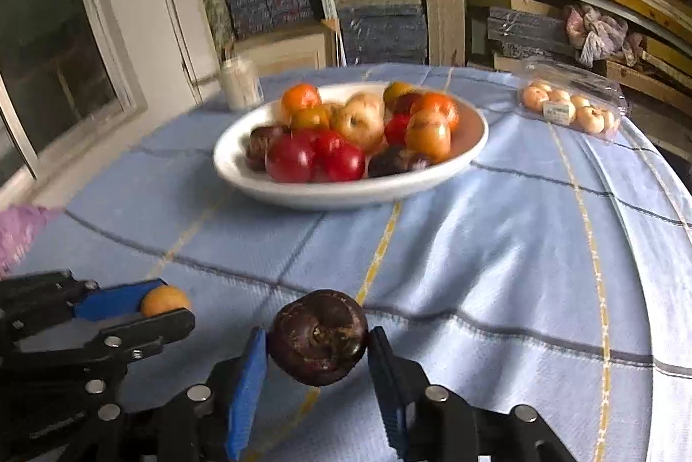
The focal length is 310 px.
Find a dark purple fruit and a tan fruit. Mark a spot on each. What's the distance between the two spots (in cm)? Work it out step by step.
Dark purple fruit: pixel (319, 346), depth ≈ 10.9 cm
Tan fruit: pixel (166, 301), depth ≈ 15.3 cm
Difference in the image plane ≈ 8.4 cm
Depth difference = 15.3 - 10.9 = 4.4 cm
Distance = √(difference in the image plane² + depth difference²) = √(8.4² + 4.4²) = 9.5 cm
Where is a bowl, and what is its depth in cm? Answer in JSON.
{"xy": [346, 196], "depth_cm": 18.1}
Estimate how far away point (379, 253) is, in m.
0.19
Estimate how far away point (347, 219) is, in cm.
21.3
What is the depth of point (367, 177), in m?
0.22
